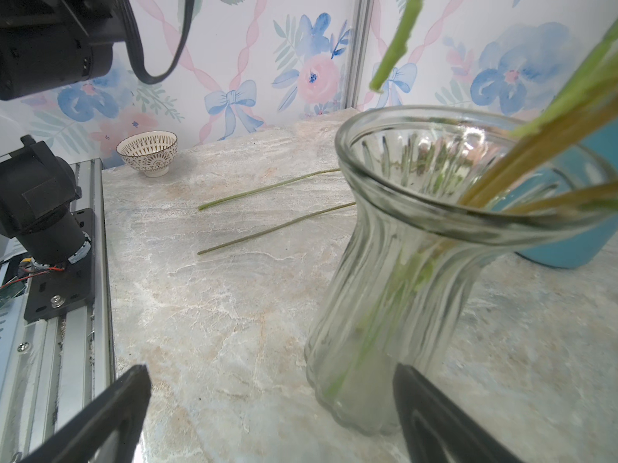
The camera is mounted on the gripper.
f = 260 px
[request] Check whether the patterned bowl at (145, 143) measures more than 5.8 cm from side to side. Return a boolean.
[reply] true
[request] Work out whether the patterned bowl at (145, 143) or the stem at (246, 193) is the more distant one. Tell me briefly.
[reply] The patterned bowl is farther.
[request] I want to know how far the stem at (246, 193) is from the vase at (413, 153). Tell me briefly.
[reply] Straight line: 35.4 cm.
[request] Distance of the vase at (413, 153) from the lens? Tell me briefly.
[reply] I'd estimate 14.7 cm.
